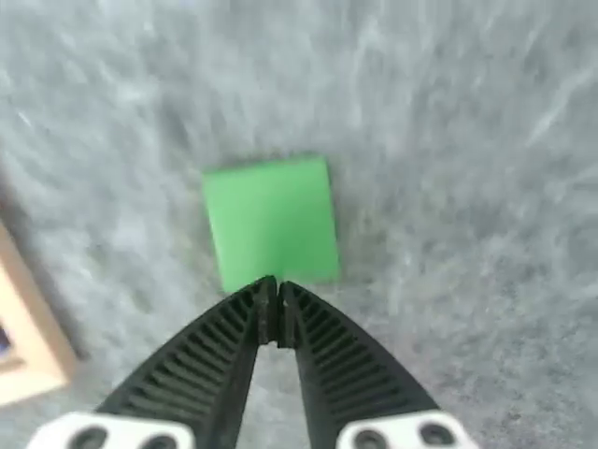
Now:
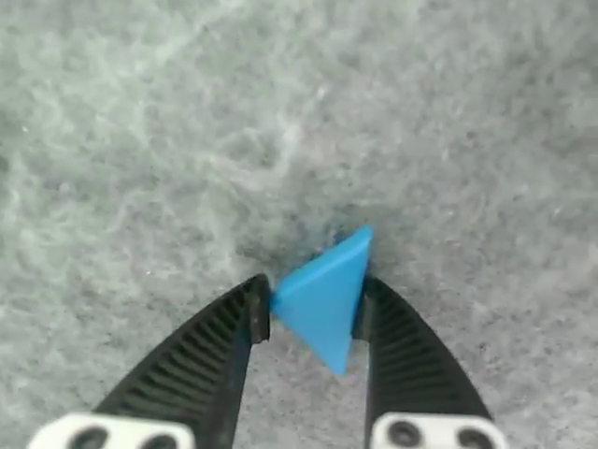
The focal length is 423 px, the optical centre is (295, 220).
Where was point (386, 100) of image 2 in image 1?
out of view
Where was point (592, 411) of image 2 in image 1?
out of view
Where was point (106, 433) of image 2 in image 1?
on the gripper
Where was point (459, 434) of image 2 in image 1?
on the gripper
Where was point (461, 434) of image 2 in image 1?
on the gripper
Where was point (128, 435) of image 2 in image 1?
on the gripper
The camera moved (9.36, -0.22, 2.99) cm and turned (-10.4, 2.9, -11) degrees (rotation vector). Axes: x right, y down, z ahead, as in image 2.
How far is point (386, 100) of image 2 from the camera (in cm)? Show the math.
In image 1: out of view, so can't triangulate
Estimated depth ≈ 9.8 cm
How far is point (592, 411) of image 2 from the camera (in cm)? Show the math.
In image 1: out of view, so can't triangulate
Estimated depth ≈ 14.1 cm
